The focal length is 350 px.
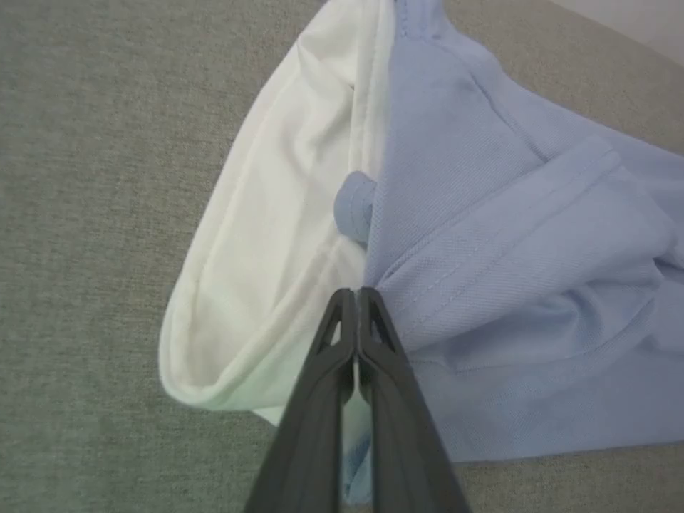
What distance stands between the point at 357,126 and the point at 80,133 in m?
0.107

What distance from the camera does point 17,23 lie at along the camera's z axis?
15.1 cm

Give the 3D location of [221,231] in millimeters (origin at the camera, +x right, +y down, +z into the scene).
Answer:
(-44, -9, 132)

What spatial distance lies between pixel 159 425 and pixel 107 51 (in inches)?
6.17

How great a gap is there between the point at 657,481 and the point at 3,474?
0.275m

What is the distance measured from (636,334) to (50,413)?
236 mm

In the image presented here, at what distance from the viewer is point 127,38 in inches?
6.34

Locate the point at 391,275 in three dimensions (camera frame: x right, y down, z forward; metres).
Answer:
(0.016, 0.006, 0.115)

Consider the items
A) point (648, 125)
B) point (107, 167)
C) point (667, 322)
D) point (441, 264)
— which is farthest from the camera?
point (648, 125)

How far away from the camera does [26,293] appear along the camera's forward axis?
120 mm

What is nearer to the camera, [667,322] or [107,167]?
[107,167]

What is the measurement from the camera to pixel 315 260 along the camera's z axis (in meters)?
0.127

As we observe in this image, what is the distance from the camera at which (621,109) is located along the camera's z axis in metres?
0.237

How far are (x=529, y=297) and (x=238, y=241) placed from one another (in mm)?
106

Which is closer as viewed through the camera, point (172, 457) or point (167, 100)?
point (172, 457)

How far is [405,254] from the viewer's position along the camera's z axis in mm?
117

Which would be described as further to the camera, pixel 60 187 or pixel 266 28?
pixel 266 28

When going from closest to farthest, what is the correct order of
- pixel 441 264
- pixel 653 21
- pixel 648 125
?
pixel 441 264 < pixel 648 125 < pixel 653 21

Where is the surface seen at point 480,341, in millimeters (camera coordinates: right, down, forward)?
(54, 34, 135)

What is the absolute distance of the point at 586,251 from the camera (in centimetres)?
12.5

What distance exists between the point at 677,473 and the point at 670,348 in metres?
0.069

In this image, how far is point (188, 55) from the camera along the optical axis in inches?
6.45

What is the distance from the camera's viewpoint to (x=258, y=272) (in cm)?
13.0
